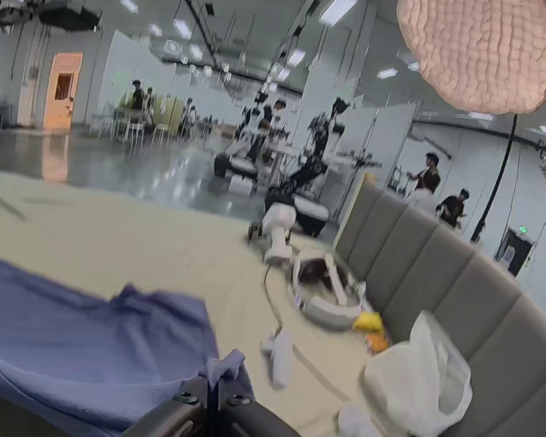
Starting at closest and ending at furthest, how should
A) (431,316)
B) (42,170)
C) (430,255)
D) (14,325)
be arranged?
1. (14,325)
2. (431,316)
3. (430,255)
4. (42,170)

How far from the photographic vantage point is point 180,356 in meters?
0.371

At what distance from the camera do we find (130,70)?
559.4cm

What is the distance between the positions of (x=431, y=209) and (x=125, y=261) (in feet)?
11.247

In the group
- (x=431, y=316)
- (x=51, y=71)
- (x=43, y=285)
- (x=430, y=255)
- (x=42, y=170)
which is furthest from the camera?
(x=51, y=71)

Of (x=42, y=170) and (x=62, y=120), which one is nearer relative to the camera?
(x=42, y=170)

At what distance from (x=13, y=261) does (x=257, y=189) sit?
3.699 m

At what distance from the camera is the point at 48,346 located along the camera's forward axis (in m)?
0.267

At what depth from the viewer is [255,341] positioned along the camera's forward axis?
48.6cm

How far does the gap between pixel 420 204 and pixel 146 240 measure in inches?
125.81

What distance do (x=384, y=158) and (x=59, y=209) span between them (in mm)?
2922

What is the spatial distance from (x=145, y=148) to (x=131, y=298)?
16.765ft

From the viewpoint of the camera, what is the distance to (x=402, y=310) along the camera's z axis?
2.159 feet

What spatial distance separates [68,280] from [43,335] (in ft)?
0.542

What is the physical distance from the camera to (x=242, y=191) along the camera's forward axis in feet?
11.817

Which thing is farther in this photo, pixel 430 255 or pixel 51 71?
pixel 51 71

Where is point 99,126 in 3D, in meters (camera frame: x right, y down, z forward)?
(-4.079, -2.501, 5.199)

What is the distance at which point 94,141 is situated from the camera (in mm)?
4328

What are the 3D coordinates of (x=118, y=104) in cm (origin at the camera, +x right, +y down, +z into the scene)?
(-392.2, -331.3, 581.0)

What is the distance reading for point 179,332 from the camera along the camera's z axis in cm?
40.8

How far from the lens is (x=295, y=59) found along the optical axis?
6338 mm

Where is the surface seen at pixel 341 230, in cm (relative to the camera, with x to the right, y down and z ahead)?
(31.5, 4.8, 117.7)

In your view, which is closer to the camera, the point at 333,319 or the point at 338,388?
the point at 338,388
